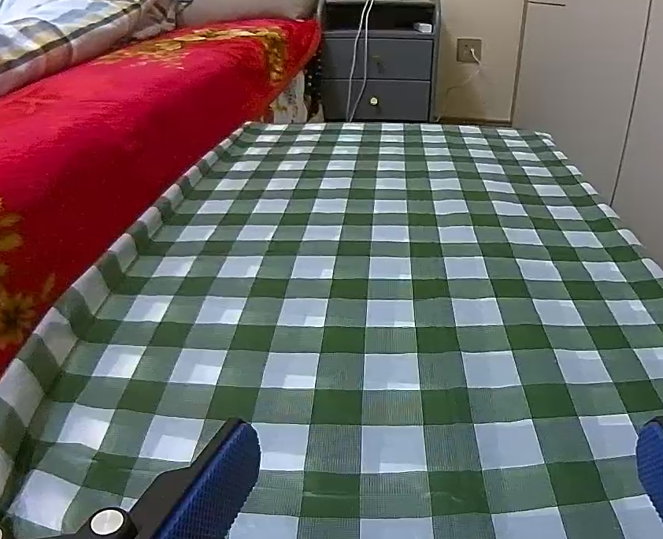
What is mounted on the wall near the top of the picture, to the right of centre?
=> An electrical outlet
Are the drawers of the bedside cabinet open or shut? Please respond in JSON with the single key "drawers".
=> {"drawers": "shut"}
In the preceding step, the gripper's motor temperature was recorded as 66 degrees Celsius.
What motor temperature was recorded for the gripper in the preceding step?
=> 66 degrees Celsius
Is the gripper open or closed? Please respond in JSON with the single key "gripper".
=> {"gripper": "open"}
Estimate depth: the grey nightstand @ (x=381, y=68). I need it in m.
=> Depth: 1.283 meters.
